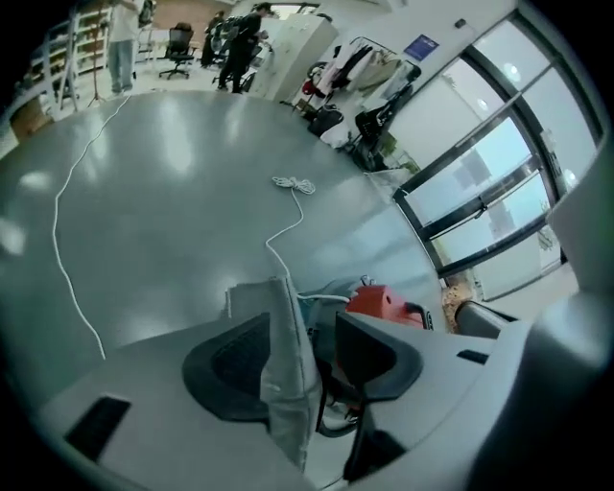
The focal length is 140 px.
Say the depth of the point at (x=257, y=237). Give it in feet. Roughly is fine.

2 feet

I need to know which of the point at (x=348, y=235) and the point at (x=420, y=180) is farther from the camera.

The point at (x=420, y=180)

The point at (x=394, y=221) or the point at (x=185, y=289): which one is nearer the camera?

The point at (x=185, y=289)

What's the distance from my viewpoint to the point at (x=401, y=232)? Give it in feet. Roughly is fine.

5 feet

